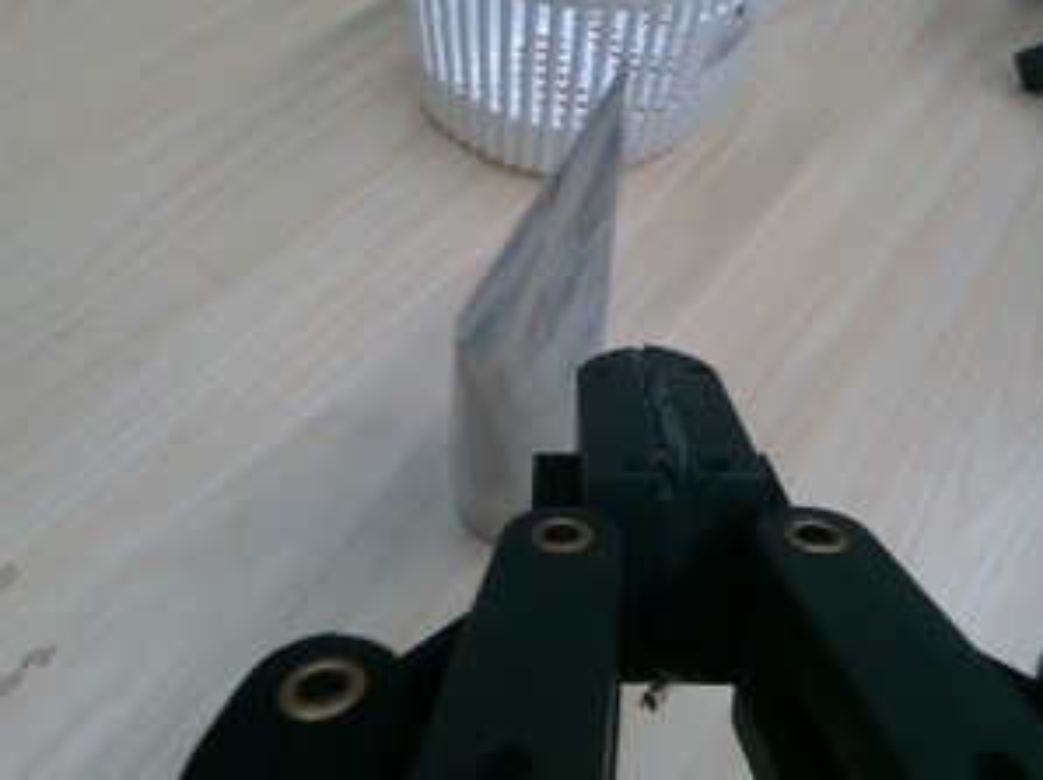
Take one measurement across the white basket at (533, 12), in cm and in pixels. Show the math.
Physical span ~ 12.1 cm
Opposite edges: (418, 55), (740, 55)
Apparent span = 740 - 418 = 322 px
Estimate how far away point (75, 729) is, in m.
0.197
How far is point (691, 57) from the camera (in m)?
0.265
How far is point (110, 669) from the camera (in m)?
0.204
